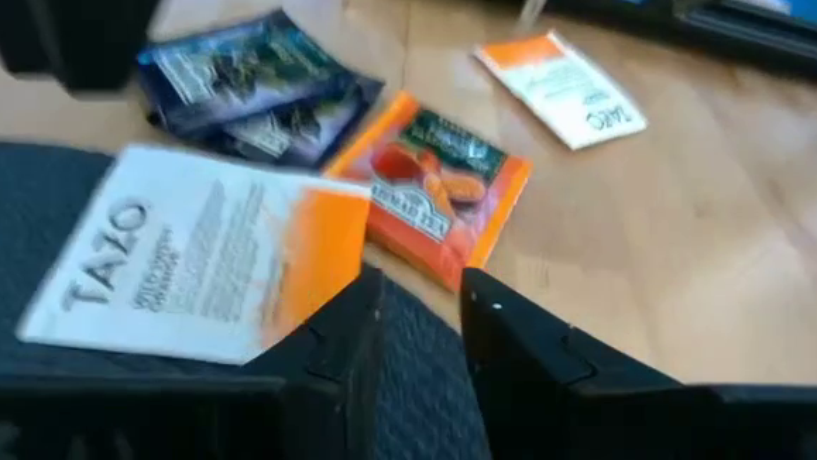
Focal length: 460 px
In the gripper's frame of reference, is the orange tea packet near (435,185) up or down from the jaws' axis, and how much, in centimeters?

up: 0.6 cm

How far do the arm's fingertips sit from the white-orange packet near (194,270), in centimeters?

roughly 6.5 cm

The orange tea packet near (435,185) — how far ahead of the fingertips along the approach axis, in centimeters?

roughly 6.8 cm

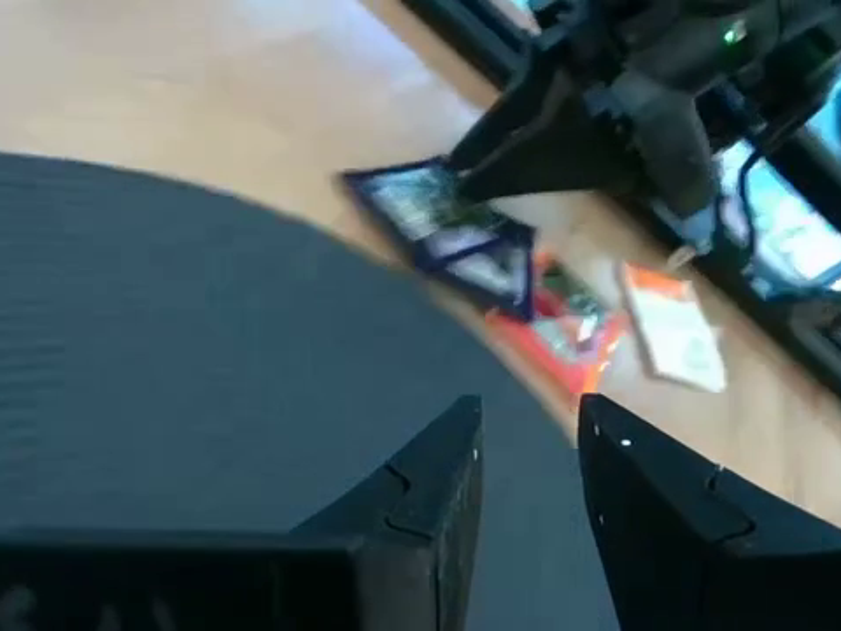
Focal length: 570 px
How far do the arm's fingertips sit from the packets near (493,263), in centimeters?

roughly 17.8 cm

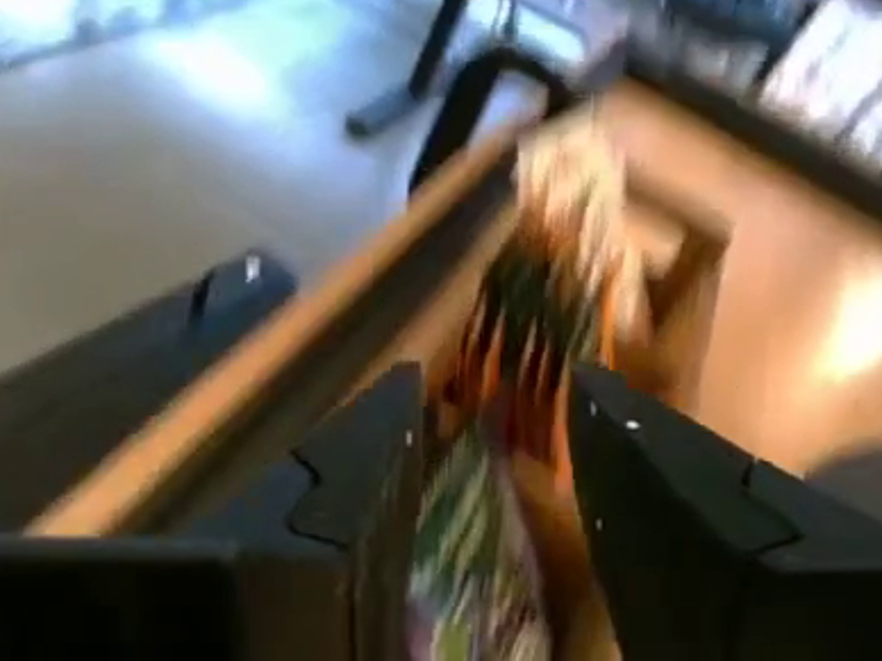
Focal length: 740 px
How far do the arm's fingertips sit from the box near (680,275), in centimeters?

roughly 21.8 cm

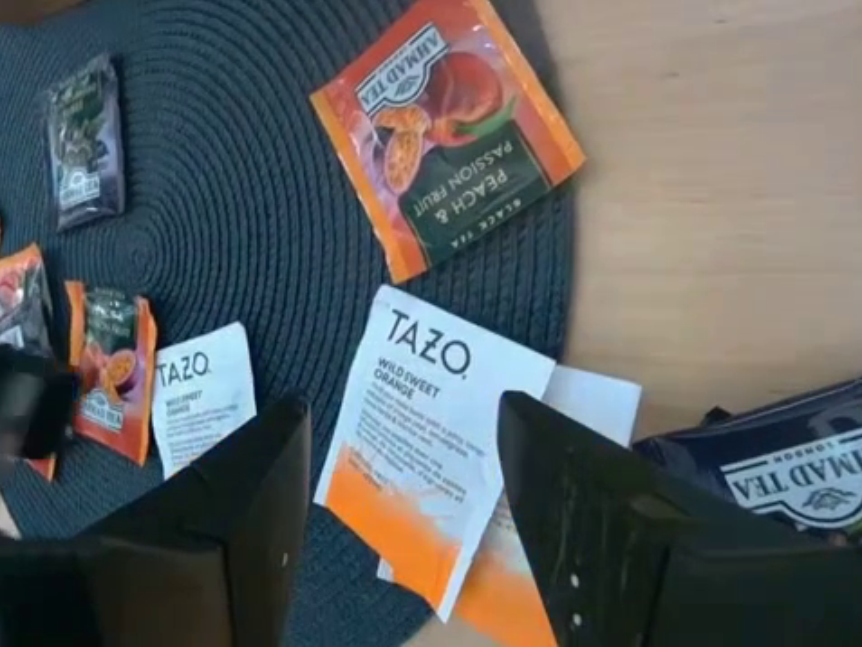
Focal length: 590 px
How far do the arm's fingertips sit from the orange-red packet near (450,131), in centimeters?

roughly 9.4 cm

